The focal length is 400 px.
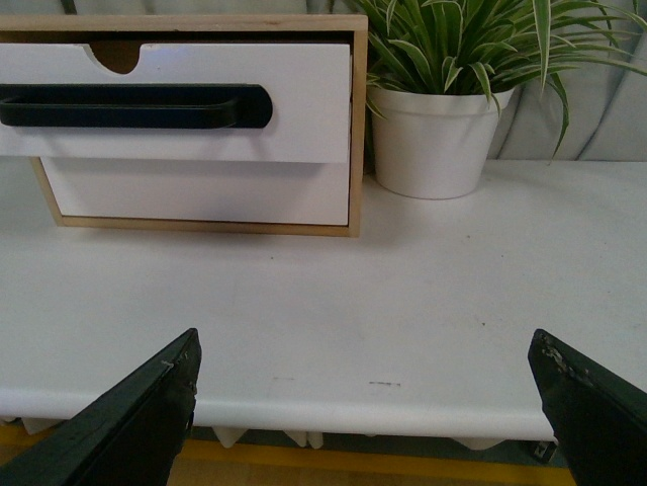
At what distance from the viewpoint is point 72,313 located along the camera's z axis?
0.338 metres

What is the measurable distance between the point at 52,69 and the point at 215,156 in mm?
145

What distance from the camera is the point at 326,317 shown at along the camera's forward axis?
0.330 meters

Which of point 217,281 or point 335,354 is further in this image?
point 217,281

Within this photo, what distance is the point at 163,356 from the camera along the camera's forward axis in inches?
3.36

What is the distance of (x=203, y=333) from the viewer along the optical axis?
0.315 meters

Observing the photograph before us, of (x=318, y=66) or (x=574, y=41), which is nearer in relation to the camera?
(x=318, y=66)

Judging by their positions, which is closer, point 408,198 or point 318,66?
point 318,66

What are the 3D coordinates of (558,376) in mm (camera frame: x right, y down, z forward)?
(52, 28, 88)

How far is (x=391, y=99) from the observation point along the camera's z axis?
45.4 cm

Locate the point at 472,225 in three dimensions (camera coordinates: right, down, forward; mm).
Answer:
(171, -26, 463)

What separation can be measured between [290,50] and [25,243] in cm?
37.0

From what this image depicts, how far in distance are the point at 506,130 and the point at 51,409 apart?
0.649 meters

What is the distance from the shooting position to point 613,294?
351 mm

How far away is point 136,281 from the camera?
37.4 cm

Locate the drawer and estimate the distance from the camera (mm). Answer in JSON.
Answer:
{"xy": [293, 133], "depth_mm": 294}

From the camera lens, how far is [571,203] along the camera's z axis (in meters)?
0.510

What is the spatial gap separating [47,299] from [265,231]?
212 millimetres
